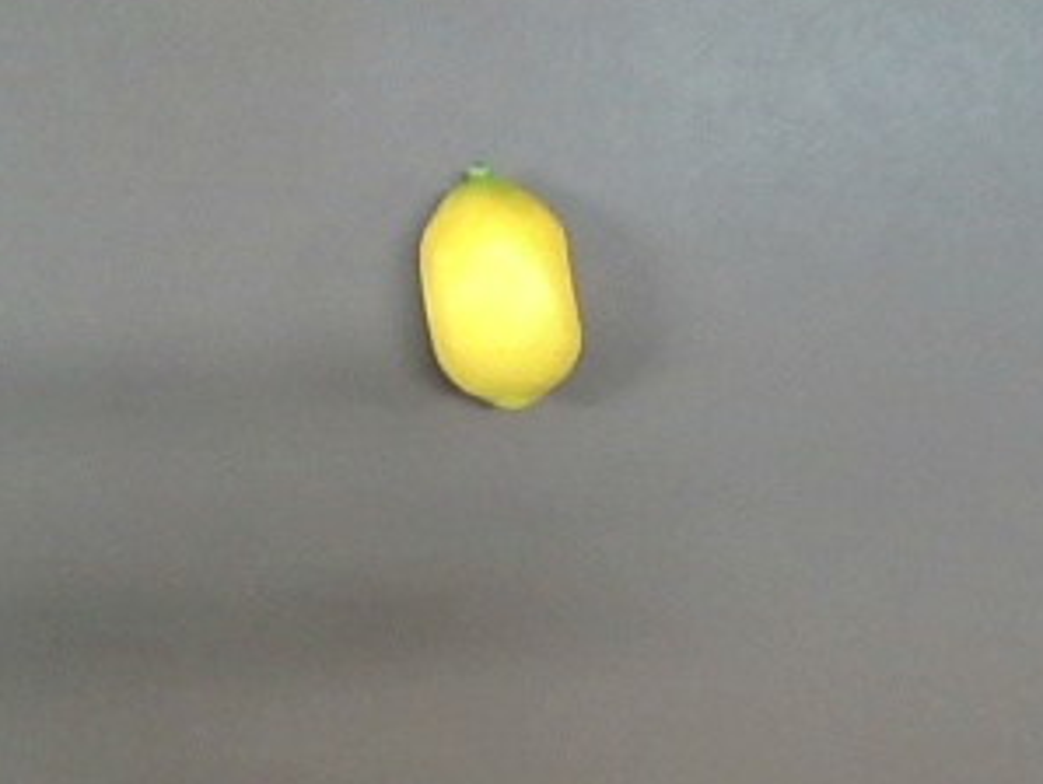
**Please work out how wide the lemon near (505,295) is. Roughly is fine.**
6 cm

